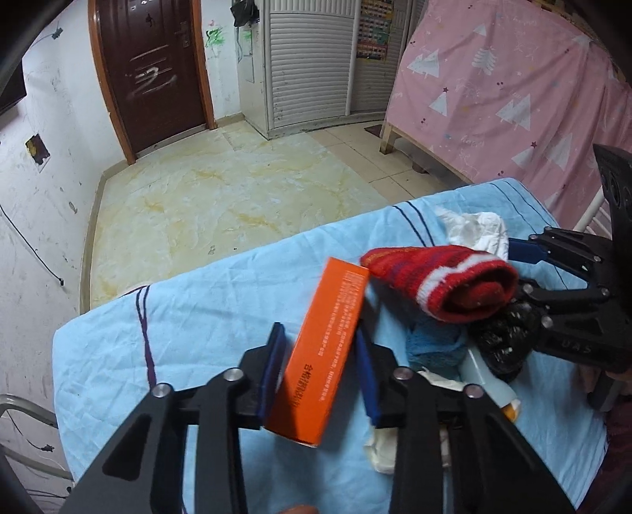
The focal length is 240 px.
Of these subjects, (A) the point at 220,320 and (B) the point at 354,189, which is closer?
(A) the point at 220,320

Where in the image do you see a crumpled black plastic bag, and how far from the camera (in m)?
[501,340], 0.099 m

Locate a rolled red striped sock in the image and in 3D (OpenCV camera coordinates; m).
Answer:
[446,284], at (0.052, 0.006, 0.087)

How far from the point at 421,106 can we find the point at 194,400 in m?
1.64

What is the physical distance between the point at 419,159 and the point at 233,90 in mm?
1696

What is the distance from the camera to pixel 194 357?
115 mm

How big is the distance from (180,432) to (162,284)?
10.7cm

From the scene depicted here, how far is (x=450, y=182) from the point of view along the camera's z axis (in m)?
1.31

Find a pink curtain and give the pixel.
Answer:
[513, 95]

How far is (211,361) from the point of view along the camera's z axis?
4.53 inches

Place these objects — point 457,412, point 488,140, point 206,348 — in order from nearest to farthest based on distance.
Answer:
point 457,412 → point 206,348 → point 488,140

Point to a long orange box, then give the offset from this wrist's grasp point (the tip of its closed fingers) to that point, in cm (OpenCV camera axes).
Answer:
(327,348), offset (0.5, -0.1, -2.9)

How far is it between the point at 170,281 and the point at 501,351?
0.20m

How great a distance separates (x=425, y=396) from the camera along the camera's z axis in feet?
0.21

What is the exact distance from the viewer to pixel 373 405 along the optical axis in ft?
0.23

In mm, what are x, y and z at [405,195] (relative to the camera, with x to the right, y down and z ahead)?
(542, -457, 1371)

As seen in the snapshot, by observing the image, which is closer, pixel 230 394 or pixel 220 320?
pixel 230 394

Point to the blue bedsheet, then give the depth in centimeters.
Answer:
(189, 324), 12.5 centimeters

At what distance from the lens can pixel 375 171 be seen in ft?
4.88

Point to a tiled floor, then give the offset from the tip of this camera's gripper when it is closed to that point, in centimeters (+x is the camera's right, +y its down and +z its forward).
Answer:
(221,206), offset (-53.8, -39.0, 112.0)

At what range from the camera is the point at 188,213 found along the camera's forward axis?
121.8cm

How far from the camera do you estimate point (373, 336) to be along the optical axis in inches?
5.09

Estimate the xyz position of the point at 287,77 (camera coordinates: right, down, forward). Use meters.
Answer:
(-0.207, -1.353, 1.302)
